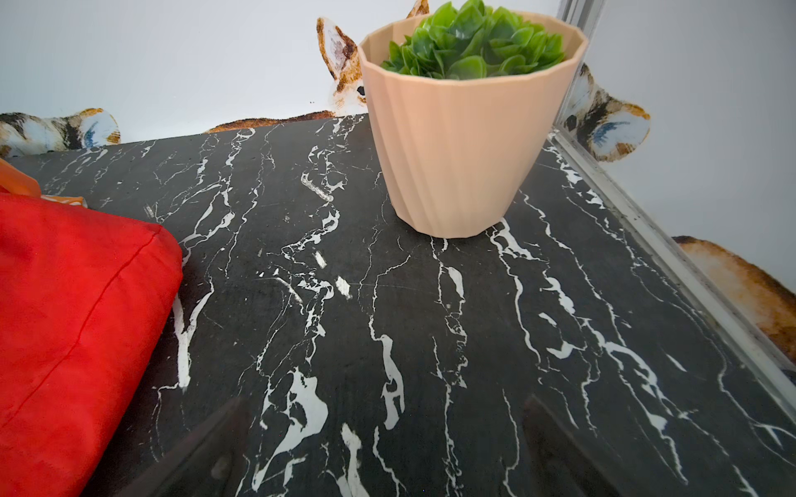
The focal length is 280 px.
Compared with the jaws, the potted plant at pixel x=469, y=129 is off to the right.
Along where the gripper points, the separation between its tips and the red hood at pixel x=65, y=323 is 5.7 centimeters.
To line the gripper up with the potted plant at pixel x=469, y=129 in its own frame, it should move 4.4 centimeters to the right and 7.6 centimeters up.
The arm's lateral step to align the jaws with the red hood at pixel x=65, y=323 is 17.9 centimeters to the left.
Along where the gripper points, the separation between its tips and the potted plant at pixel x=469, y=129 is 10.1 centimeters.
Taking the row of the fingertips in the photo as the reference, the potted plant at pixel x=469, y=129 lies above it.
